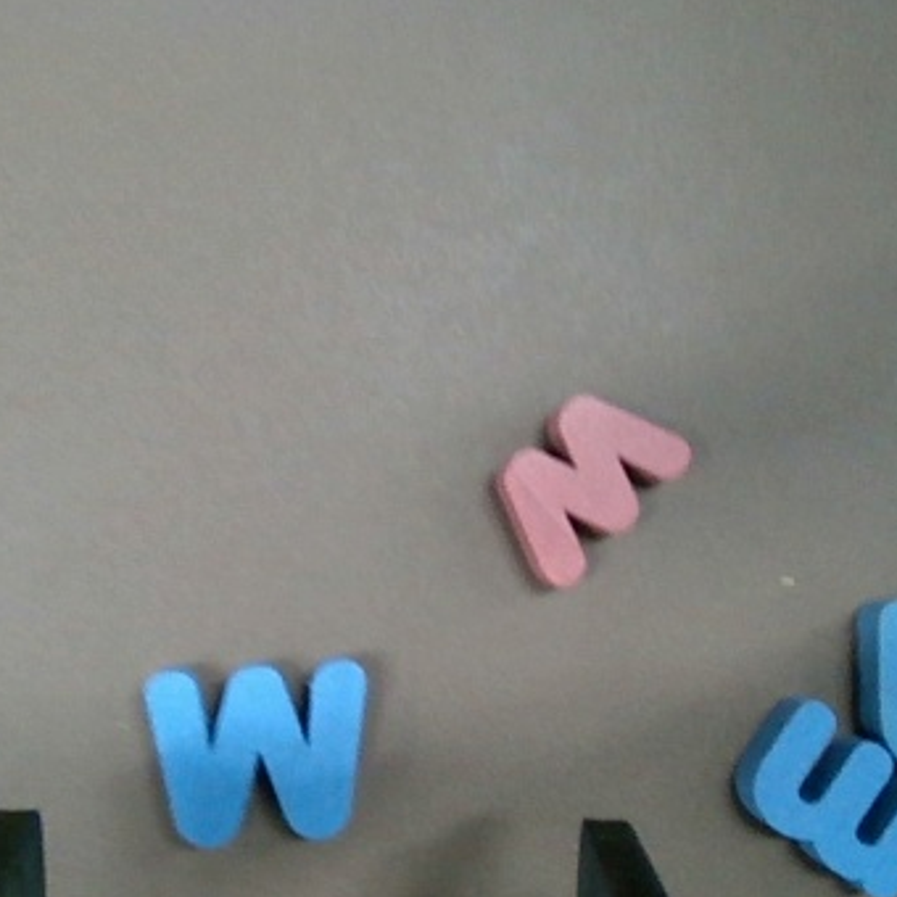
Find a red letter. Give the pixel, then the depth in cm. -> column 589, row 486, 18.4 centimeters
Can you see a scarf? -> no
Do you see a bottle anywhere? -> no
